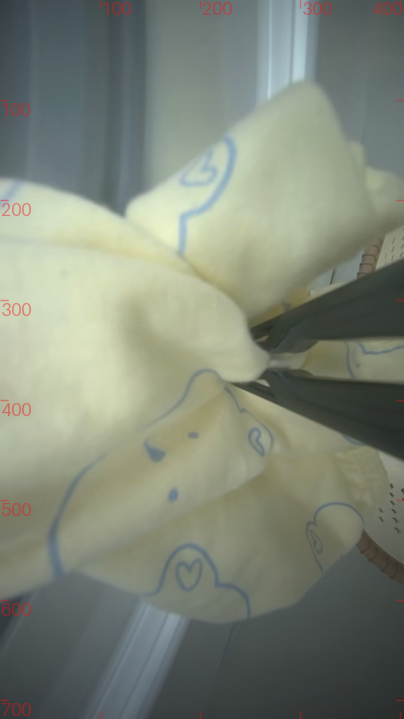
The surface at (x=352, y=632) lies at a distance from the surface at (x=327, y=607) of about 0.03 m.
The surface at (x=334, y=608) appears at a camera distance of 0.27 m.
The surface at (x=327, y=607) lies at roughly 0.27 m from the camera.
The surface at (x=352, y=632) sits 0.26 m from the camera.
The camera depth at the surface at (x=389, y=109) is 0.30 m.
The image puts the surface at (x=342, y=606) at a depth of 0.27 m.
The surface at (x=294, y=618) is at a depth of 0.28 m.
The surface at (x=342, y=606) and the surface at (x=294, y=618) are 0.05 m apart.
